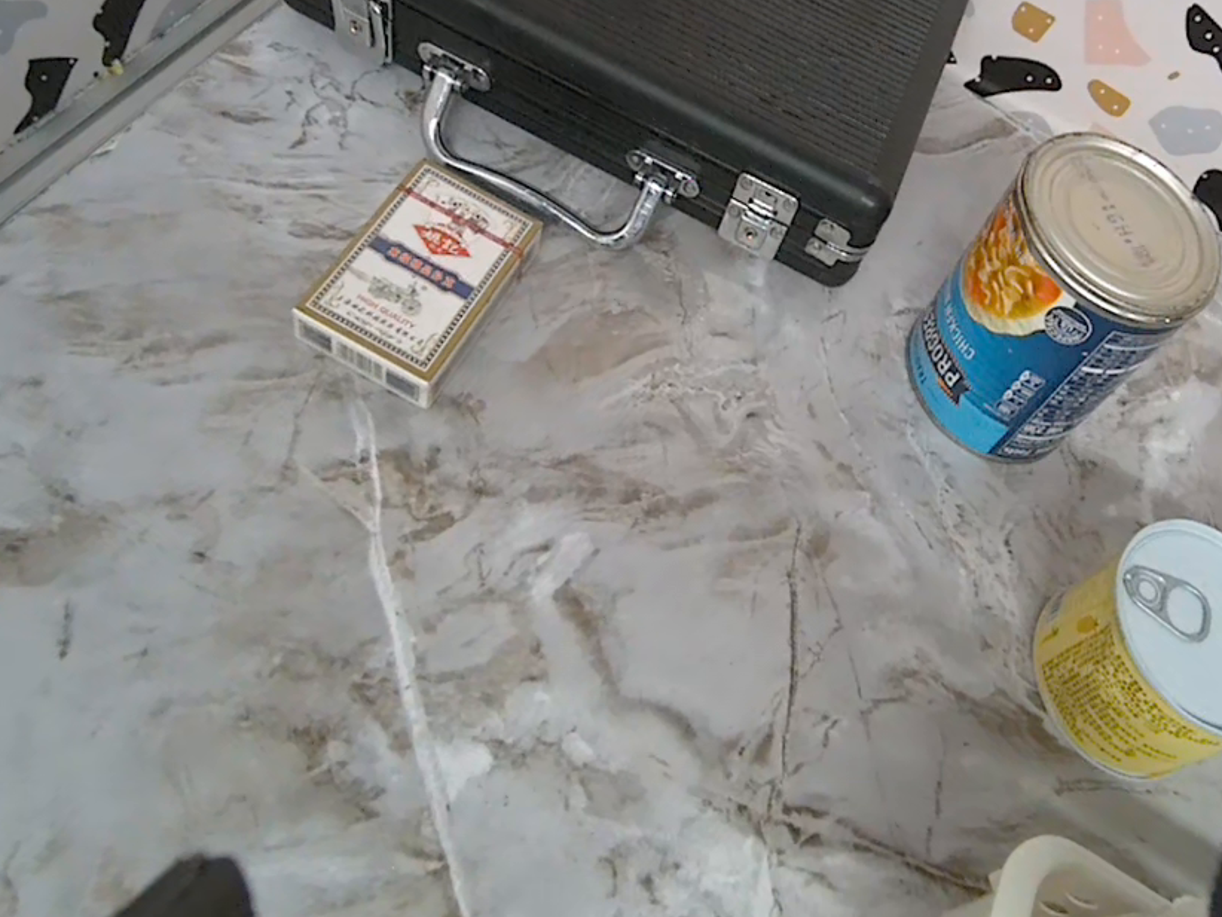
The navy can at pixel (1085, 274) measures 7.6 cm across.
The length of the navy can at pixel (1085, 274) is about 13.6 cm.
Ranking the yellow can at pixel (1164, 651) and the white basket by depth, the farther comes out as the yellow can.
